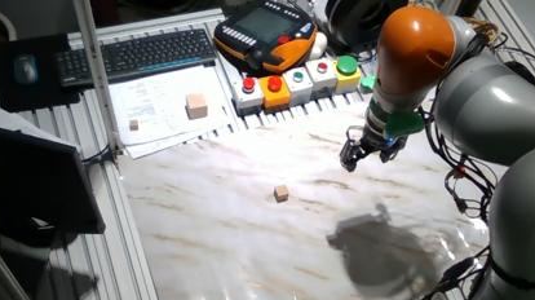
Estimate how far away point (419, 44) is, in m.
0.946
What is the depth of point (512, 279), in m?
0.819
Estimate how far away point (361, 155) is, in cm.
126.6
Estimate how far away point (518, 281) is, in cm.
80.9
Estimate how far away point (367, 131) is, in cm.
120.9
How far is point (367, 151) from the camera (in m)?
1.256
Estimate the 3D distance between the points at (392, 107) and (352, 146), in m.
0.159
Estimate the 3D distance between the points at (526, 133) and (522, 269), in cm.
19.1
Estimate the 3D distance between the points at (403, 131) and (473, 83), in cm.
41.7
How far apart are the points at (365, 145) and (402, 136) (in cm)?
9.2
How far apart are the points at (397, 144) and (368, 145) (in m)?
0.098
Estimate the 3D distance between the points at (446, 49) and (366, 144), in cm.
30.6
